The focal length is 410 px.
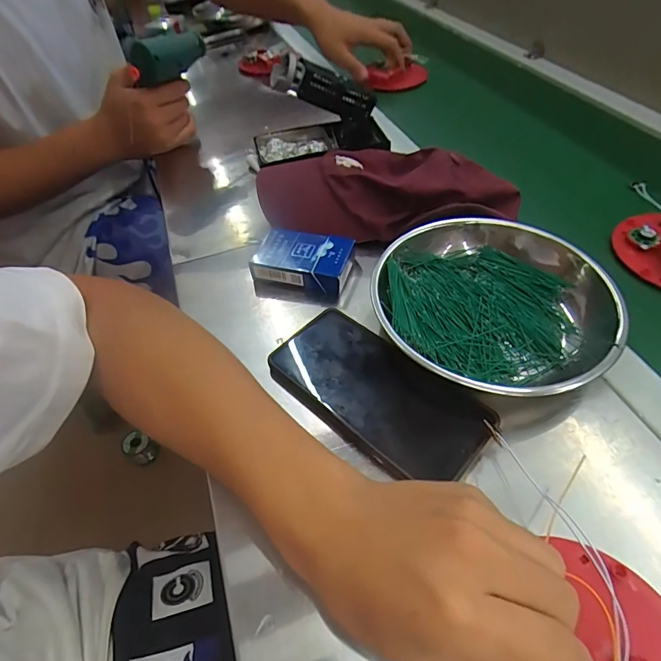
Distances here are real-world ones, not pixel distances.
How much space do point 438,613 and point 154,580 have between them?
285mm

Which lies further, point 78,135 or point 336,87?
point 78,135

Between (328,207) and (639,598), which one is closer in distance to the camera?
(639,598)

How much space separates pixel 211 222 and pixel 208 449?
1.751 ft

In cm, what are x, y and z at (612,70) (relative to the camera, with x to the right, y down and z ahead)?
(54.5, -50.1, 79.2)

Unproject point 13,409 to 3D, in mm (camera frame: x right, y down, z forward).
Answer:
(-185, 46, 239)

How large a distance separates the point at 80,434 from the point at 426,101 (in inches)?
42.65

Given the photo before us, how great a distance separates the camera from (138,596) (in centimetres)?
33.2

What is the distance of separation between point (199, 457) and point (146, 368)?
0.247 feet

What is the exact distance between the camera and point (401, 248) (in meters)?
0.378

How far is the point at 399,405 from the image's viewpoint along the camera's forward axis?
0.967 feet

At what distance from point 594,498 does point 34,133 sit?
816 mm

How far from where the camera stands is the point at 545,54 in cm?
77.0

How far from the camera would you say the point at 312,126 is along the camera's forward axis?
0.561 m

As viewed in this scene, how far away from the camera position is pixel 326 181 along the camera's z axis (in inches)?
16.54

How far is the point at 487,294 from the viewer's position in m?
0.354

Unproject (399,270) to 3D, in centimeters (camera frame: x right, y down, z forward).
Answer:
(6.2, -5.4, 36.7)

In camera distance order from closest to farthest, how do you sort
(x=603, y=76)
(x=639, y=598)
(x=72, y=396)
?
(x=639, y=598) < (x=72, y=396) < (x=603, y=76)

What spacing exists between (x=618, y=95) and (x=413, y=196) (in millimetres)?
731

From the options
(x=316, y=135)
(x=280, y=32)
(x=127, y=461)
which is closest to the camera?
(x=316, y=135)

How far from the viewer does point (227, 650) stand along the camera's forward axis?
309mm

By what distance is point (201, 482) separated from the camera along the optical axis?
1099 mm
